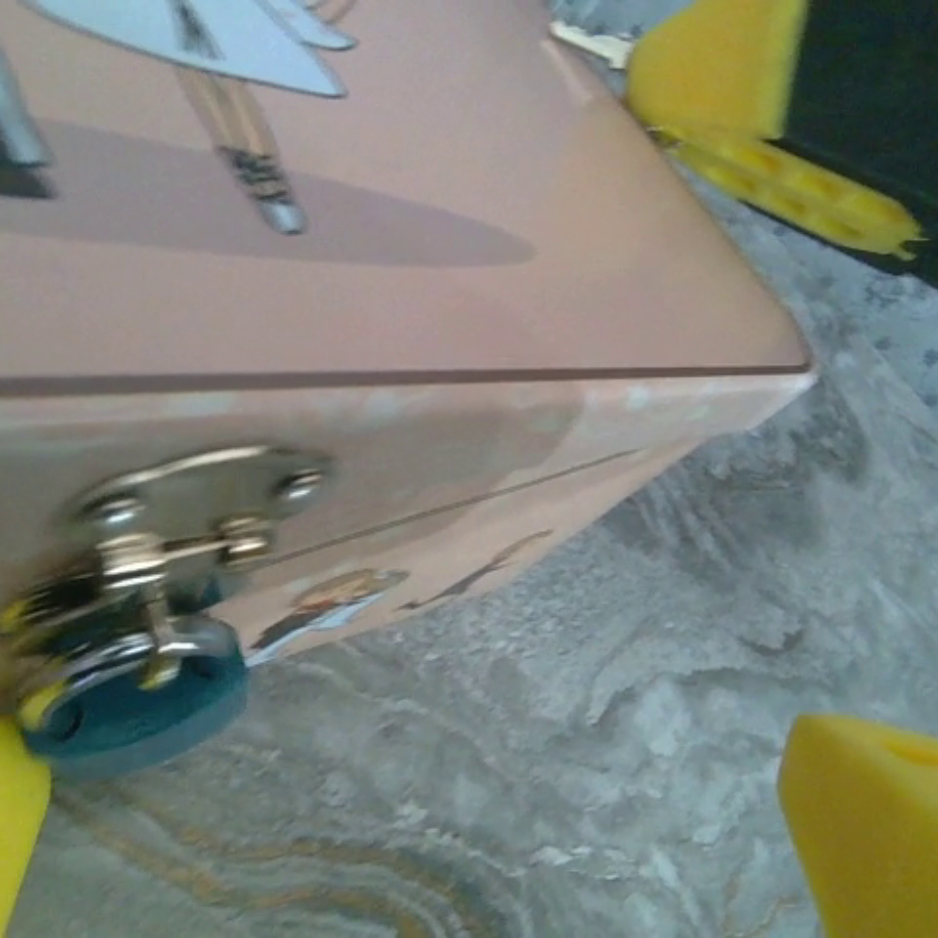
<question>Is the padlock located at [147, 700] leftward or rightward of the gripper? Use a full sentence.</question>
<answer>In this image, the padlock located at [147, 700] sits on the gripper's left.</answer>
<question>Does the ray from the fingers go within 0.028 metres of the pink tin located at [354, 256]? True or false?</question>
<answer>False.</answer>
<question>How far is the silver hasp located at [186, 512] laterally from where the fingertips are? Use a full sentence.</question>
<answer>Centering the tool tip on the silver hasp located at [186, 512] calls for a sideways translation of 1.9 centimetres left.</answer>
